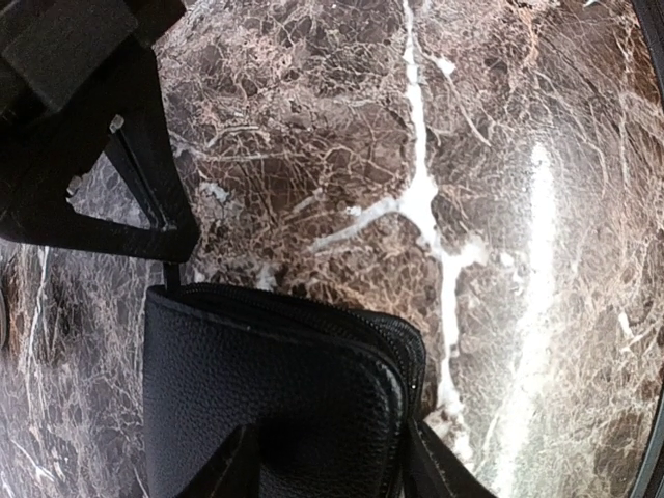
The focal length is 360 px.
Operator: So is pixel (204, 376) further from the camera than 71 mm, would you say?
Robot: yes
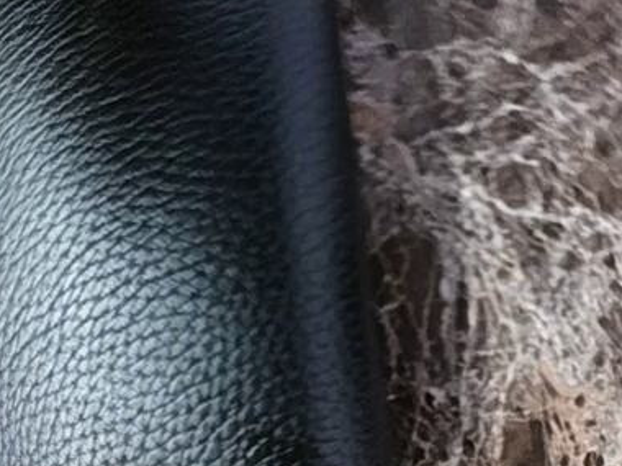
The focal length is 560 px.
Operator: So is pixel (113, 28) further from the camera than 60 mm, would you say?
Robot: yes
